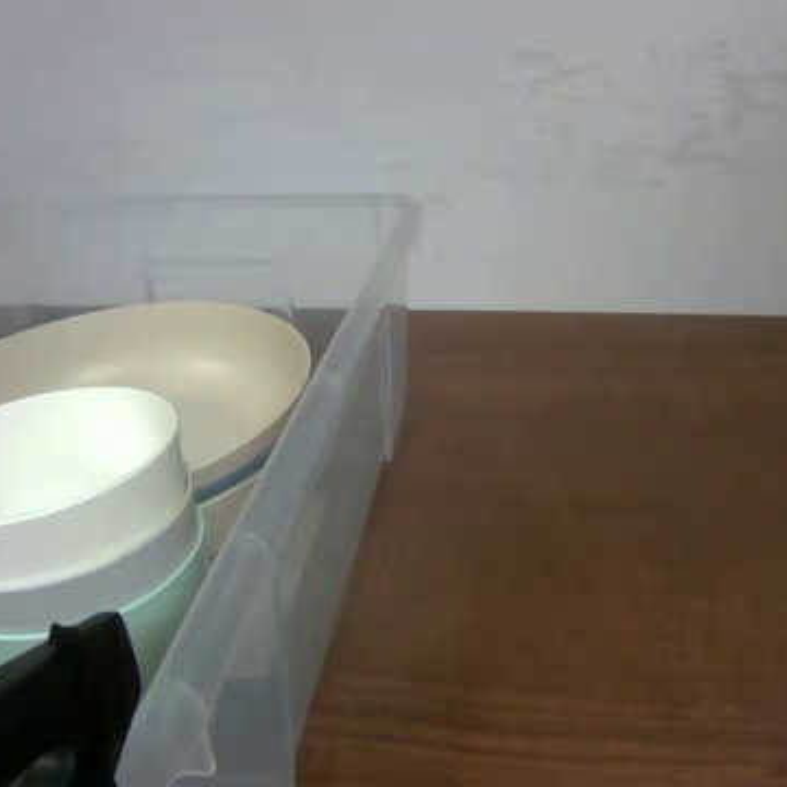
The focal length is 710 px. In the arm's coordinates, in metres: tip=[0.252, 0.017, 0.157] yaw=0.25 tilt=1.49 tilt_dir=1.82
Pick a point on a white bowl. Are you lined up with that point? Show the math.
White bowl: at (40, 484)
Spot straight below the gripper: below the picture
Gap right in the picture ~ -0.164 m
Gap up in the picture ~ 0.145 m
Picture right, in the arm's axes = (cos(yaw), sin(yaw)) = (cos(0.25), sin(0.25)) = (0.969, 0.247)
Picture up, in the arm's axes = (-sin(yaw), cos(yaw)) = (-0.247, 0.969)
Move = gap right * picture right + gap up * picture up = -0.164 * (0.969, 0.247) + 0.145 * (-0.247, 0.969) = (-0.195, 0.100) m
New position = tip + move = (0.252, 0.017) + (-0.195, 0.100) = (0.057, 0.117) m
Distance to move = sqrt((-0.195)**2 + 0.100**2) = 0.219 m
Lined up (within 0.02 m)? 0.219 >= 0.02, so no
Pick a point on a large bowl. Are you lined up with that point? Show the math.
Large bowl: at (215, 357)
Spot straight below the gripper: below the picture
Gap right in the picture ~ -0.160 m
Gap up in the picture ~ 0.315 m
Picture right, in the arm's axes = (cos(yaw), sin(yaw)) = (cos(0.25), sin(0.25)) = (0.969, 0.247)
Picture up, in the arm's axes = (-sin(yaw), cos(yaw)) = (-0.247, 0.969)
Move = gap right * picture right + gap up * picture up = -0.160 * (0.969, 0.247) + 0.315 * (-0.247, 0.969) = (-0.233, 0.266) m
New position = tip + move = (0.252, 0.017) + (-0.233, 0.266) = (0.019, 0.283) m
Distance to move = sqrt((-0.233)**2 + 0.266**2) = 0.354 m
Lined up (within 0.02 m)? 0.354 >= 0.02, so no
